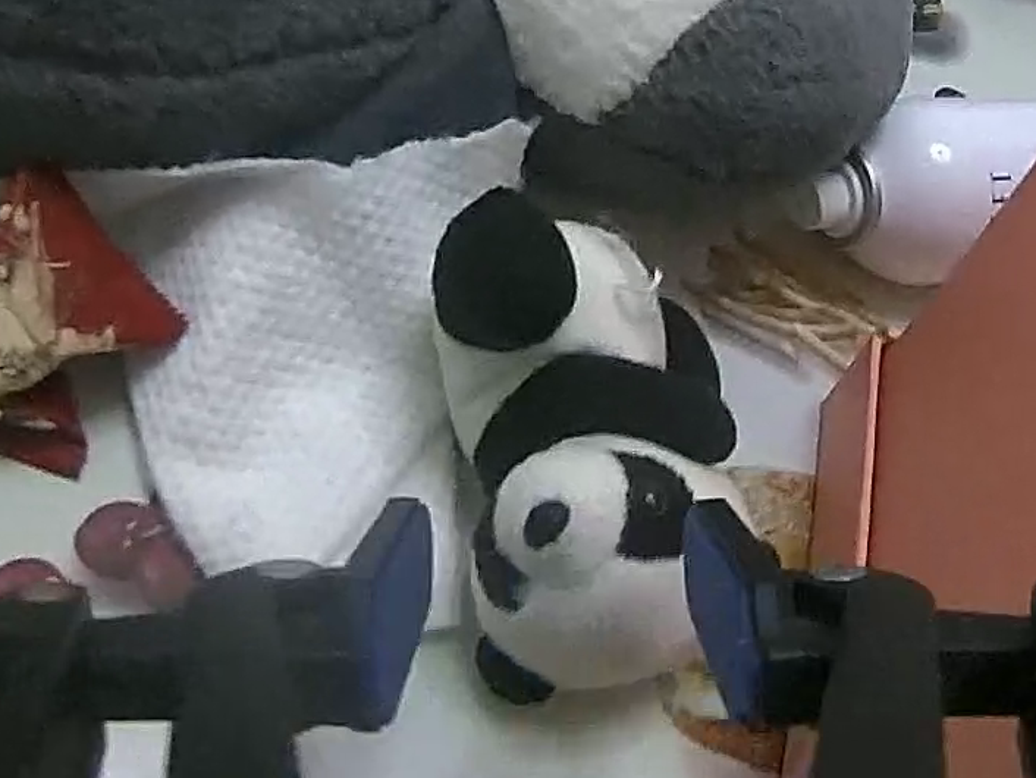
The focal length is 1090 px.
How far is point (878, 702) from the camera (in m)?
0.075
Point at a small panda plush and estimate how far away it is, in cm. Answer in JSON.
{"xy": [584, 474], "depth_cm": 19.5}
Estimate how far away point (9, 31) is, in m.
0.188
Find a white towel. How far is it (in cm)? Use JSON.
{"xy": [291, 369], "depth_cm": 23.4}
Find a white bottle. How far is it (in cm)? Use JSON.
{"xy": [951, 178], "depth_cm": 31.5}
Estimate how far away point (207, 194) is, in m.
0.230
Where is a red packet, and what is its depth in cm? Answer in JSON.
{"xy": [27, 339], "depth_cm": 20.4}
